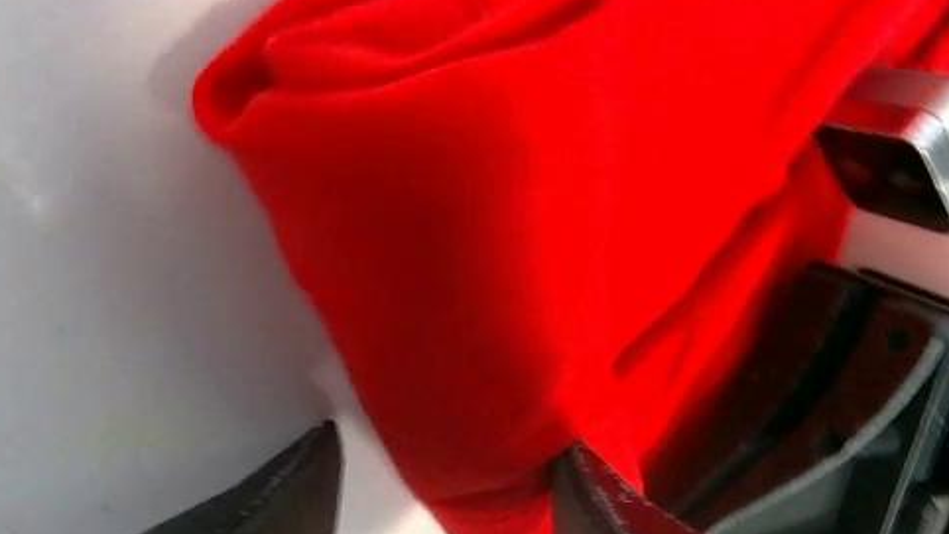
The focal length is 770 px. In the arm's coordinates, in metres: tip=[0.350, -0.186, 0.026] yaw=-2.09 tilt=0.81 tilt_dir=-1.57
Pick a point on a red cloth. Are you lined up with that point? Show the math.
Red cloth: pixel (520, 127)
Going straight down, the gripper lands at: (444, 449)
Gap right in the image ≈ 0.004 m
Gap up in the image ≈ 0.064 m
Image right, in the arm's axes = (cos(yaw), sin(yaw)) = (cos(-2.09), sin(-2.09)) = (-0.496, -0.868)
Image up, in the arm's axes = (-sin(yaw), cos(yaw)) = (0.868, -0.496)
Move = gap right × image right + gap up × image up = 0.004 × (-0.496, -0.868) + 0.064 × (0.868, -0.496) = (0.054, -0.035) m
Goal = tip + move = (0.350, -0.186) + (0.054, -0.035) = (0.404, -0.221) m
Distance to move = √(0.054² + (-0.035)²) = 0.064 m
Lined up (within 0.02 m)? 0.064 ≥ 0.02, so no
